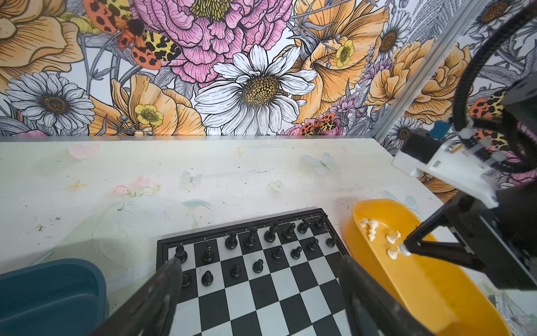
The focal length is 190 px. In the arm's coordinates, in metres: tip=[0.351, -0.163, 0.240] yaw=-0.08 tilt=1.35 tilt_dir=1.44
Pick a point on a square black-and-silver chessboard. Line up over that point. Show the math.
Square black-and-silver chessboard: at (286, 300)
Where the gripper would land: below the image
Error right in the image ≈ 0.087 m
Error up in the image ≈ 0.051 m
Image right, in the arm's axes = (cos(yaw), sin(yaw)) = (cos(-0.08), sin(-0.08)) = (0.997, -0.080)
Image up, in the arm's axes = (-sin(yaw), cos(yaw)) = (0.080, 0.997)
Move = error right × image right + error up × image up = 0.087 × (0.997, -0.080) + 0.051 × (0.080, 0.997) = (0.091, 0.044) m
Target = tip + move = (0.351, -0.163) + (0.091, 0.044) = (0.442, -0.119) m
Distance to move = √(0.091² + 0.044²) = 0.101 m
Lined up before the move (within 0.02 m)? 0.101 ≥ 0.02, so no
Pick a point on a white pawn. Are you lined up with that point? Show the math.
White pawn: at (392, 237)
Where the gripper would land: below the image
Error right in the image ≈ 0.342 m
Error up in the image ≈ 0.174 m
Image right, in the arm's axes = (cos(yaw), sin(yaw)) = (cos(-0.08), sin(-0.08)) = (0.997, -0.080)
Image up, in the arm's axes = (-sin(yaw), cos(yaw)) = (0.080, 0.997)
Move = error right × image right + error up × image up = 0.342 × (0.997, -0.080) + 0.174 × (0.080, 0.997) = (0.355, 0.146) m
Target = tip + move = (0.351, -0.163) + (0.355, 0.146) = (0.706, -0.017) m
Distance to move = √(0.355² + 0.146²) = 0.384 m
Lined up (within 0.02 m)? 0.384 ≥ 0.02, so no
